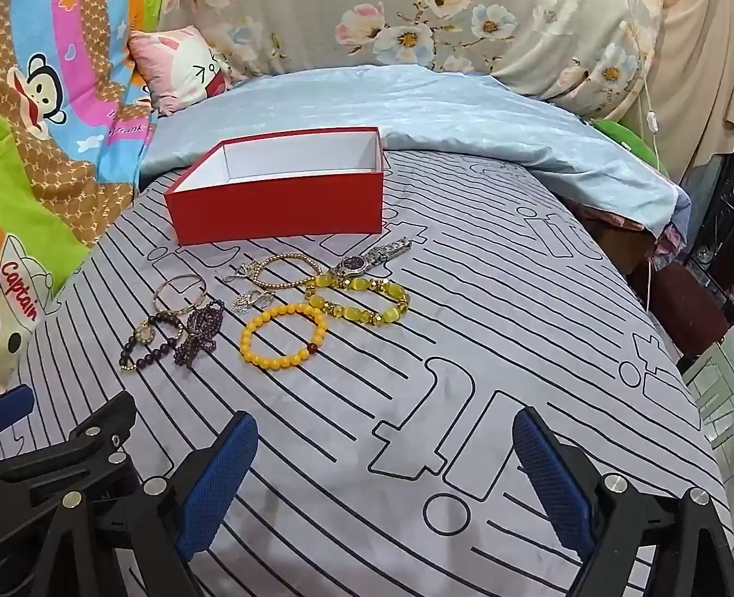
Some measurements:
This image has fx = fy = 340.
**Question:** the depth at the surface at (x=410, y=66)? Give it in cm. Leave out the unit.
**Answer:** 105.3

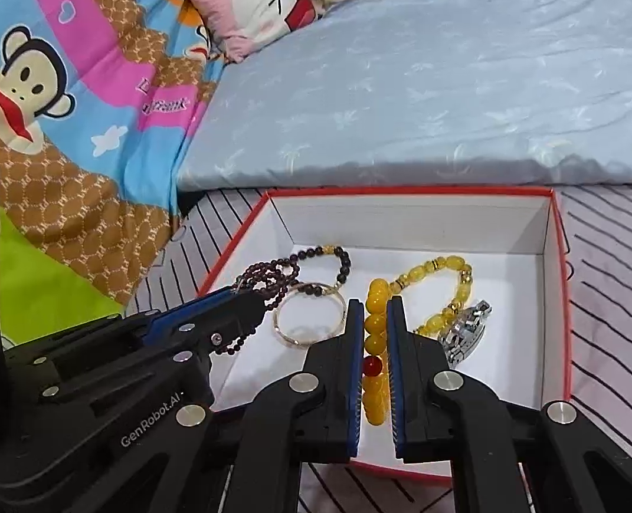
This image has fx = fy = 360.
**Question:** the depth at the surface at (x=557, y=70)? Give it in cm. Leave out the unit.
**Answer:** 35.5

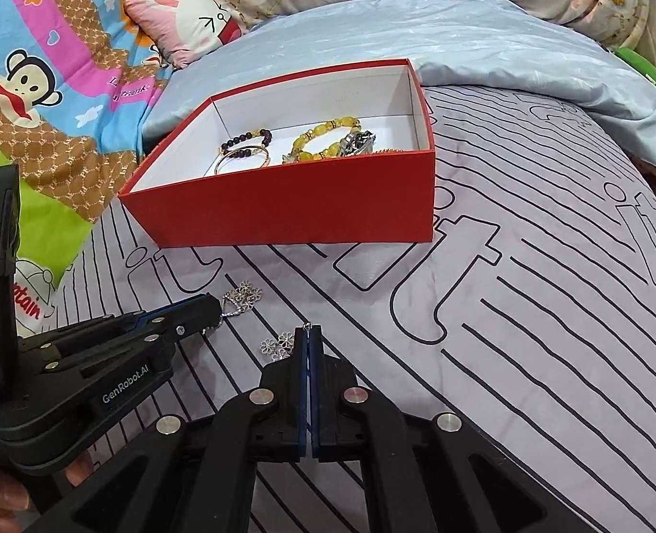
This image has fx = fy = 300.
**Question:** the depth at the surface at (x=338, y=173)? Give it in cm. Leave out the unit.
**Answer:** 14.8

